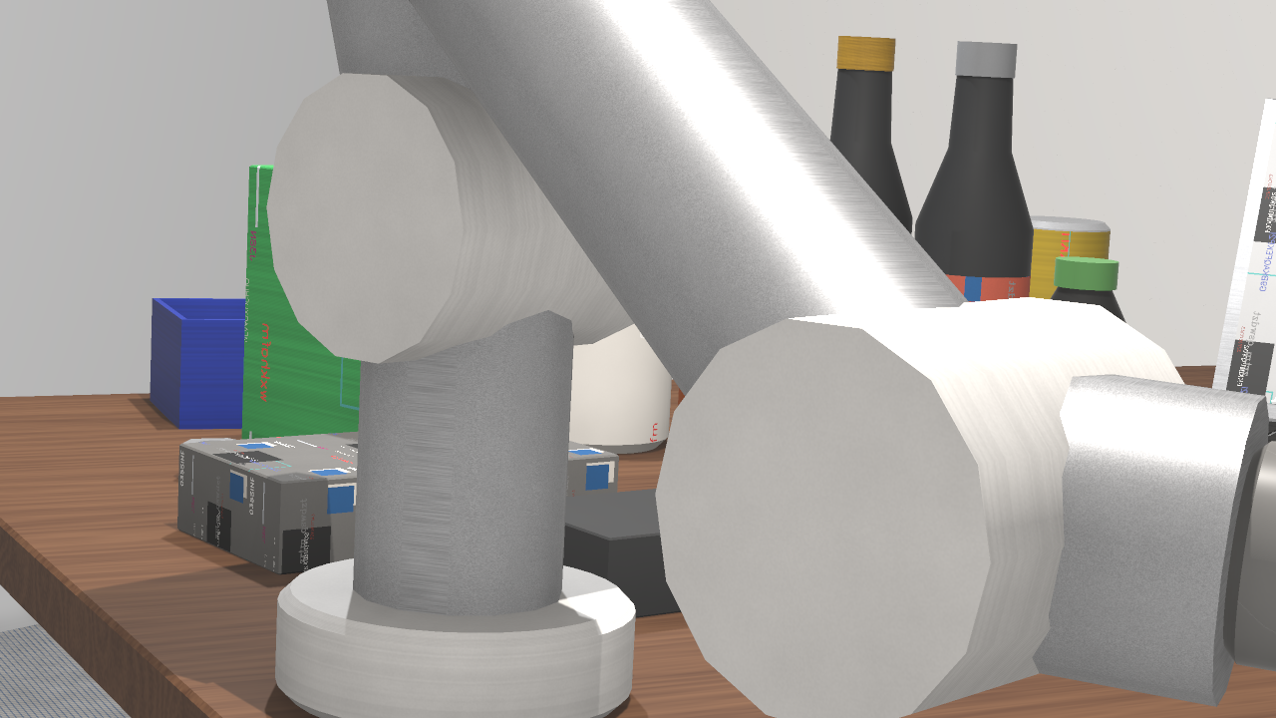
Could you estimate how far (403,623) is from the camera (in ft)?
2.402

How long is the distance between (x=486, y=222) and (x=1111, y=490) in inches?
10.38

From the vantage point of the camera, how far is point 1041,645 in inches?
20.21

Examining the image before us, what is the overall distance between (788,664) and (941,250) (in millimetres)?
660

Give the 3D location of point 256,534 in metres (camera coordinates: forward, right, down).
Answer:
(0.950, -0.157, 0.072)

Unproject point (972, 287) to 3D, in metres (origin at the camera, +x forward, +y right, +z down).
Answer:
(1.149, 0.167, -0.036)

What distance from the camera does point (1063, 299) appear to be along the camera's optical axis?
43.11 inches

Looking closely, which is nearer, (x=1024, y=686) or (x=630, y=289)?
(x=630, y=289)

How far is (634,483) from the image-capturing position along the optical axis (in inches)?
46.18

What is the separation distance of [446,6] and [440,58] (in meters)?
0.057

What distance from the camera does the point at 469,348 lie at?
734 millimetres

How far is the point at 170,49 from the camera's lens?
3898 millimetres

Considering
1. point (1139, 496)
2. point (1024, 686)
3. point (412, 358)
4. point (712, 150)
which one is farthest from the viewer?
point (1024, 686)

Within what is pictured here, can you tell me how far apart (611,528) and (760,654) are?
38.4 centimetres

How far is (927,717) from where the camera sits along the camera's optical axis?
78.2 cm

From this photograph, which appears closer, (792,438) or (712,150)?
(792,438)

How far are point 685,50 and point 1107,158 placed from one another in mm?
3305

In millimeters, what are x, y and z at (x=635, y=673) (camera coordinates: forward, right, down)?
(818, -1, 112)

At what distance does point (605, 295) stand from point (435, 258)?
0.248 ft

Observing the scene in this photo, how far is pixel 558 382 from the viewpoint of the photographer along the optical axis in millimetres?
755

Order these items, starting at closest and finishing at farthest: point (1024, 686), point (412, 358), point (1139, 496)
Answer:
point (1139, 496) < point (412, 358) < point (1024, 686)

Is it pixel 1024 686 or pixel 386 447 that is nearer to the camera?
pixel 386 447

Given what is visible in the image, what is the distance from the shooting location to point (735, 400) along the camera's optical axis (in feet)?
1.707
